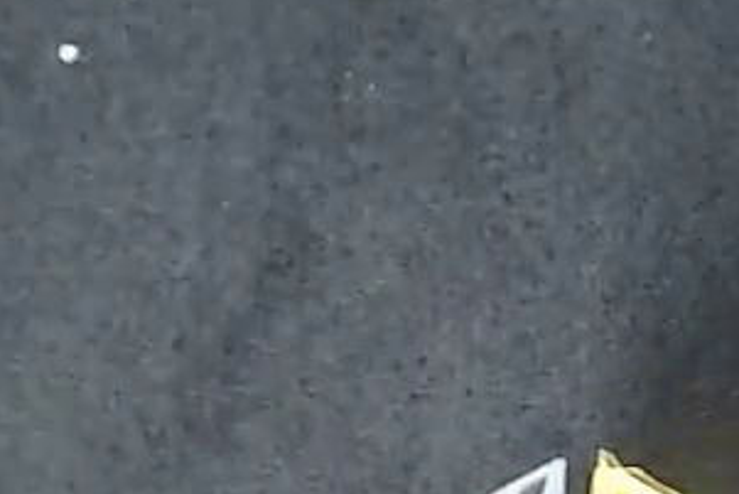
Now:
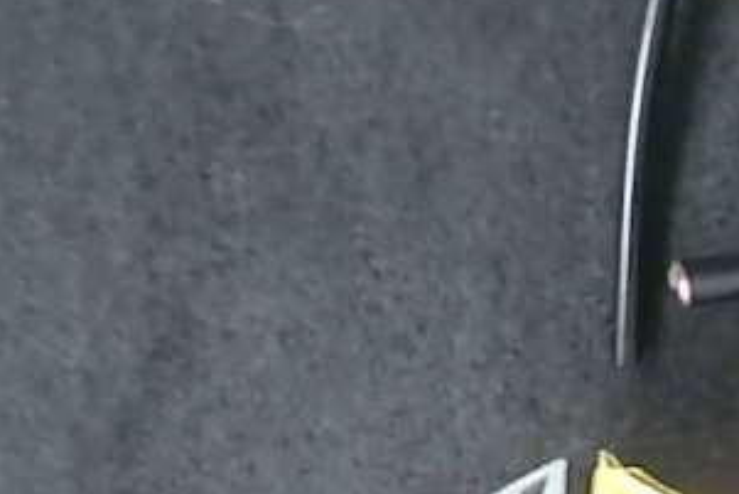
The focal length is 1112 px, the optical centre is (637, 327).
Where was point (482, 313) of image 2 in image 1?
[613, 244]
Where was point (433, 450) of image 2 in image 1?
[551, 384]
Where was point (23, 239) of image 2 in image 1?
[140, 140]
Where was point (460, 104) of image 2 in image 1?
[609, 25]
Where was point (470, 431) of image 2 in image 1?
[591, 365]
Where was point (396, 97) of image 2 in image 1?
[543, 14]
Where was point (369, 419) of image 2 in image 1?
[487, 347]
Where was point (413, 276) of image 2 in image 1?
[545, 202]
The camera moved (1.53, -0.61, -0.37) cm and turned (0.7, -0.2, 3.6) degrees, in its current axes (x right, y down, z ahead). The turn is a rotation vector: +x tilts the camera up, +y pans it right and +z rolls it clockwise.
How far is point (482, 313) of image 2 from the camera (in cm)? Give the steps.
In image 1: (613, 244)
Lens distortion: small
With the camera's turn undone = (613, 244) rotated by (-0.7, 0.2, -3.6) degrees = (612, 259)
Parallax in x = 612 − 482 = 130 px
Pixels from centre = 612 − 637 = -25 px
Depth = (focal length × move right − pixels from centre × move ahead) / parallax = (1112 × 1.53 − (-25) × (-0.37)) / 130 = (1701.36 − 9.25) / 130 = 1692.11 / 130 = 13.0 cm
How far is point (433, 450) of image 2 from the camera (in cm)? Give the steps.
In image 1: (551, 384)
Lens distortion: small
With the camera's turn undone = (551, 384) rotated by (-0.7, 0.2, -3.6) degrees = (559, 403)
Parallax in x = 559 − 433 = 126 px
Pixels from centre = 559 − 637 = -78 px
Depth = (focal length × move right − pixels from centre × move ahead) / parallax = (1112 × 1.53 − (-78) × (-0.37)) / 126 = (1701.36 − 28.86) / 126 = 1672.5 / 126 = 13.3 cm
